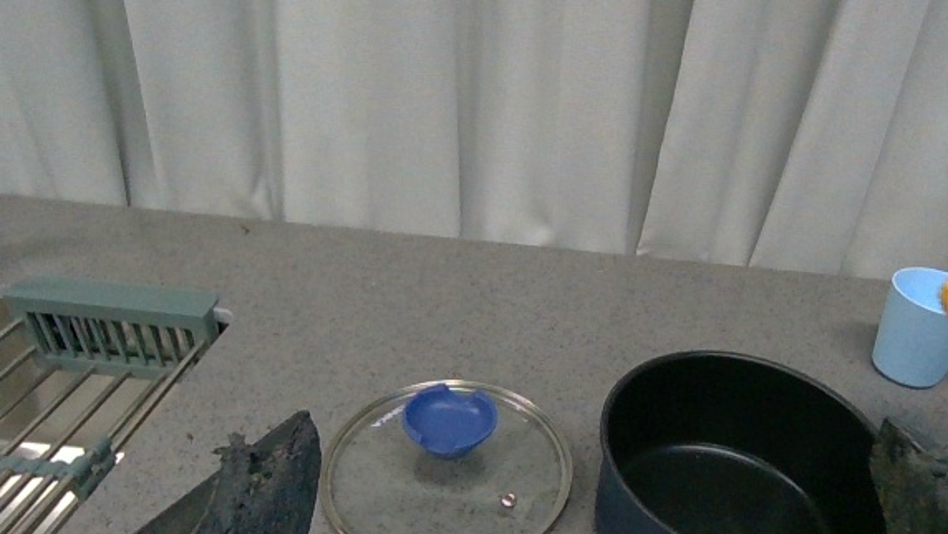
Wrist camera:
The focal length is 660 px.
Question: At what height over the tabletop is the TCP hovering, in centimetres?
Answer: 27.6 cm

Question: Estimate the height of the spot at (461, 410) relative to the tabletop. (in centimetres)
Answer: 4.9 cm

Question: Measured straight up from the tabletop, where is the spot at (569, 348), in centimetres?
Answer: 0.0 cm

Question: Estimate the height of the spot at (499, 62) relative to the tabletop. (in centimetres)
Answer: 19.4 cm

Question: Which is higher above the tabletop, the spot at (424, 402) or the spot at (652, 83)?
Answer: the spot at (652, 83)

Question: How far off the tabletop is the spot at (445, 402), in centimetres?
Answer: 5.0 cm

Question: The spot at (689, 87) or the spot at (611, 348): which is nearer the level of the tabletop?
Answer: the spot at (611, 348)

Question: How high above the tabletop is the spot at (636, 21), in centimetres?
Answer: 24.4 cm

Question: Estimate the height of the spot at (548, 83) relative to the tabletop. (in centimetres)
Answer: 18.0 cm

